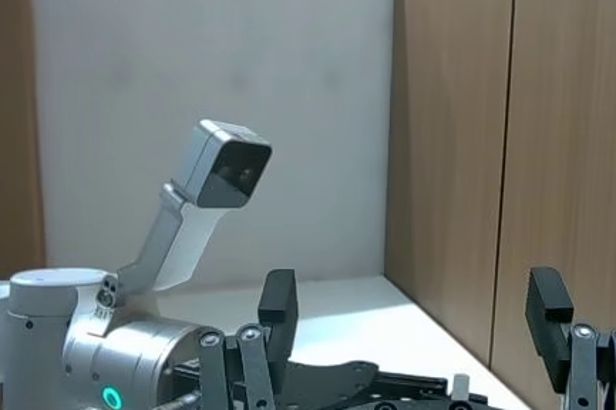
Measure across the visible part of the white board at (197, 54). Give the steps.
Actual span ≈ 51.9 cm
Edges: (37, 54), (390, 54)
Span in the image = 390 − 37 = 353 px
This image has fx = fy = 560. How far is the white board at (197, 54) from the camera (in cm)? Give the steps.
Depth = focal length × actual span / span in the image = 560 × 51.9 / 353 = 82.3 cm
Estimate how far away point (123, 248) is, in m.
0.855
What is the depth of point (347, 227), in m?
0.977
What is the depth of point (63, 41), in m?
0.769
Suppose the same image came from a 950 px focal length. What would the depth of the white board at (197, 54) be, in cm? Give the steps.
Depth = focal length × actual span / span in the image = 950 × 51.9 / 353 = 139.7 cm
